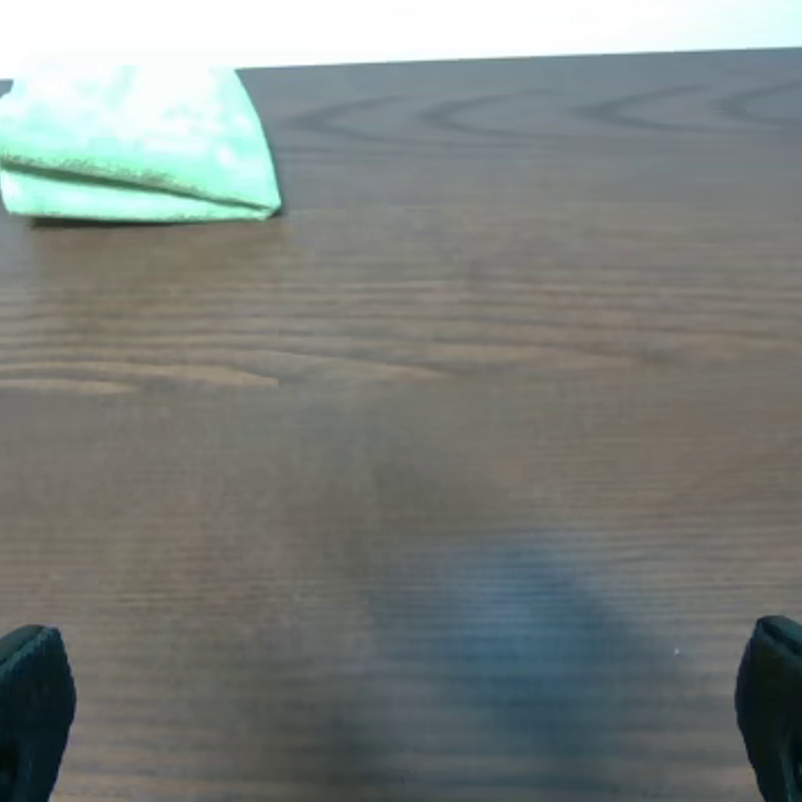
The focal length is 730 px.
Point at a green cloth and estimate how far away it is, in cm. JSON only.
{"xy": [113, 142], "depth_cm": 37.6}
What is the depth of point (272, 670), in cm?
23.1
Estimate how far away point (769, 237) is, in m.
0.392
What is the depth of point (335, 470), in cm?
28.7
